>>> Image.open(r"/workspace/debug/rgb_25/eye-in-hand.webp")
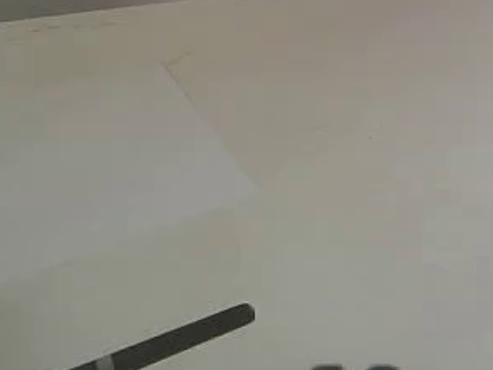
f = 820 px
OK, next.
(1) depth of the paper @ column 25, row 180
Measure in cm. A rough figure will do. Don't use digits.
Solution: fifty-one centimetres
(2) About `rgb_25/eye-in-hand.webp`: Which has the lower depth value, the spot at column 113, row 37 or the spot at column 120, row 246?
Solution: the spot at column 120, row 246
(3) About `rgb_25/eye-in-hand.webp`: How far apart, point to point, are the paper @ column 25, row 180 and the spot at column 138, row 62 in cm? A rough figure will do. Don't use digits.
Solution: fifteen centimetres
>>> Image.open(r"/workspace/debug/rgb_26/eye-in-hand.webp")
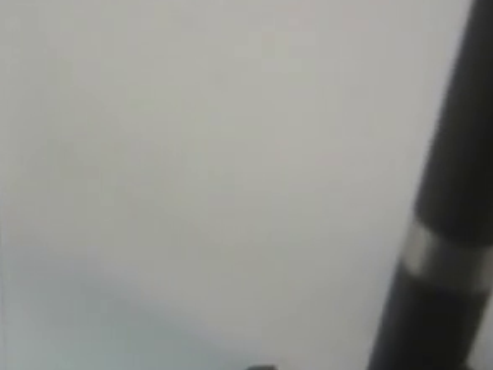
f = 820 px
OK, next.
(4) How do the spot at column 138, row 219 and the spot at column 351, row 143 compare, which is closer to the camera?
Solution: the spot at column 351, row 143
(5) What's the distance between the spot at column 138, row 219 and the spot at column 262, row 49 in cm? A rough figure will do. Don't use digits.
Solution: five centimetres
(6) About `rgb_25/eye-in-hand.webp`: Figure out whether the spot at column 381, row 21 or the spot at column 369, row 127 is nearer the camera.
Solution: the spot at column 369, row 127
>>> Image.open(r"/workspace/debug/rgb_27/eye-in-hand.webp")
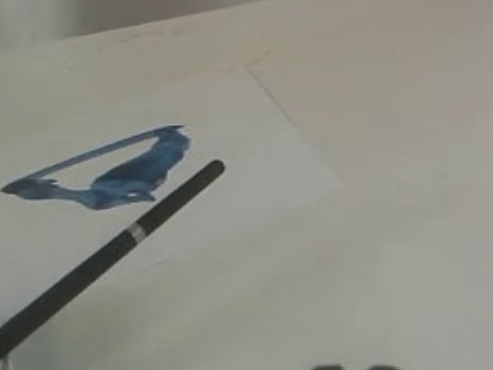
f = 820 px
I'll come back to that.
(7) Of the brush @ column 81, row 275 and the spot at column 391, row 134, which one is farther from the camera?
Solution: the spot at column 391, row 134
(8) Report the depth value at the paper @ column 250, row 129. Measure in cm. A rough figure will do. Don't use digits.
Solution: fifty-three centimetres
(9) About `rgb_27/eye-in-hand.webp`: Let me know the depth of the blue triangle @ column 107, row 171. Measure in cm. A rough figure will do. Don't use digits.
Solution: fifty-four centimetres
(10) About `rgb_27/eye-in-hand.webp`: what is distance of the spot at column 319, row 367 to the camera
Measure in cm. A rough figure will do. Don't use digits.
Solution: thirty-five centimetres
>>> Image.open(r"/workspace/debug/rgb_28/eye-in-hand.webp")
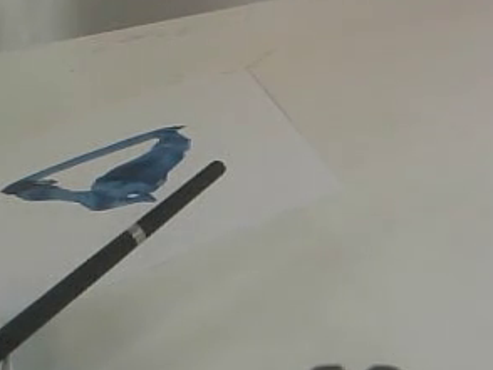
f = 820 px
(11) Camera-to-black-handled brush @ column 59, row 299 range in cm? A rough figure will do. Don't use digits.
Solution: thirty-eight centimetres
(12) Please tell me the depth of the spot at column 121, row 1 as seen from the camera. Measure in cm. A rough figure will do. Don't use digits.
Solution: eighty-one centimetres
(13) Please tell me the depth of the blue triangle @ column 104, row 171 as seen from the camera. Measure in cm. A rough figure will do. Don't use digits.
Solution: fifty-four centimetres
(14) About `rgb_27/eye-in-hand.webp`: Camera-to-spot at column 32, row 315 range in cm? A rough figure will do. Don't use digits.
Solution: thirty-seven centimetres
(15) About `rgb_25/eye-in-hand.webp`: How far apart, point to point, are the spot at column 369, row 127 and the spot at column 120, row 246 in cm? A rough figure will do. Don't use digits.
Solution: sixteen centimetres
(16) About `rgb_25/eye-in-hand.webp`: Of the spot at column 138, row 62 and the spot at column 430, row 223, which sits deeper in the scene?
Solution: the spot at column 138, row 62
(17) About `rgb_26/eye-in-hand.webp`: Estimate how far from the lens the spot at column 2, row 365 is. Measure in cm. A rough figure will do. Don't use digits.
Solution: twenty-one centimetres
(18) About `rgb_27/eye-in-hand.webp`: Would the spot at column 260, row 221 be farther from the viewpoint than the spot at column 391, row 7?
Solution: no
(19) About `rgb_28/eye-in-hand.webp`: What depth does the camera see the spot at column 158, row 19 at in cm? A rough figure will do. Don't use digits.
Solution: eighty-two centimetres
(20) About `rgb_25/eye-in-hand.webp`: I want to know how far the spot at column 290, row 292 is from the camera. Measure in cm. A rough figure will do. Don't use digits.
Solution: thirty-eight centimetres
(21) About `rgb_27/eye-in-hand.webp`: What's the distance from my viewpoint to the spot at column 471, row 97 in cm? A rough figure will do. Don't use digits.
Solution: forty-nine centimetres
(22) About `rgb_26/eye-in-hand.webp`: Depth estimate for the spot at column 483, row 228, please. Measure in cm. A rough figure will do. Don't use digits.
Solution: eleven centimetres
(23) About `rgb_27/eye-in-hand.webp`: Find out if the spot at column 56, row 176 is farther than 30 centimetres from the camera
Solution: yes
